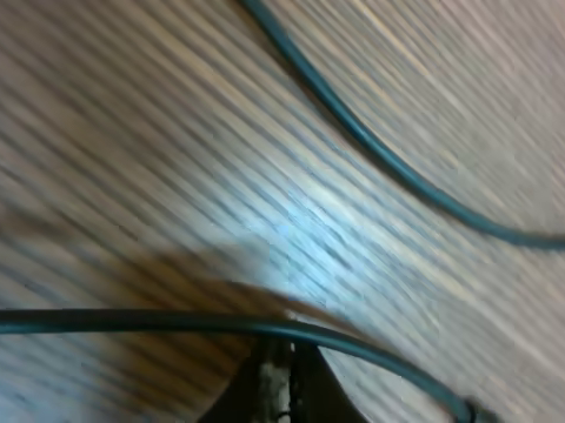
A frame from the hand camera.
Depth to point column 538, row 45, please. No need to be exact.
It's about 12 cm away.
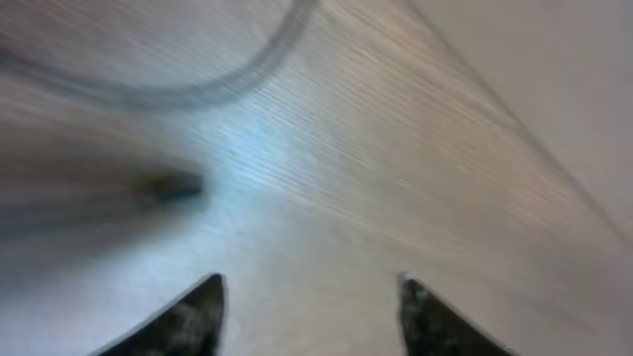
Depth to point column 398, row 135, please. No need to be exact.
It's about 25 cm away.
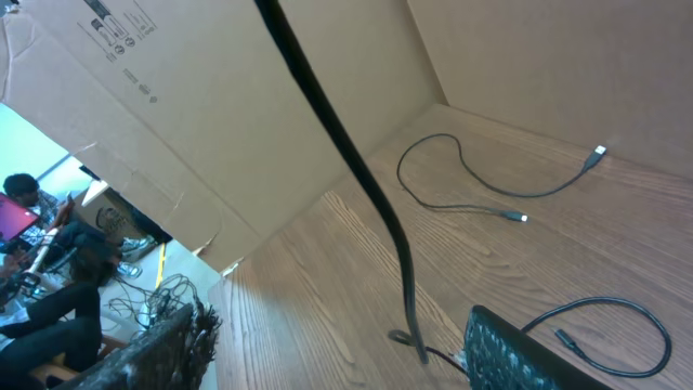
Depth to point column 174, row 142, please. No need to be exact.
It's about 76 cm away.
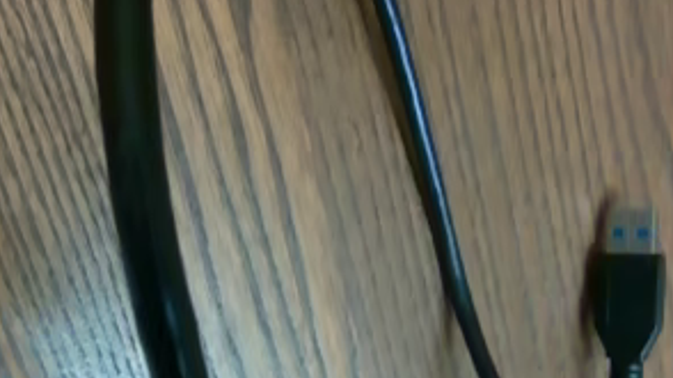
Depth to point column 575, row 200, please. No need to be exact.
It's about 21 cm away.
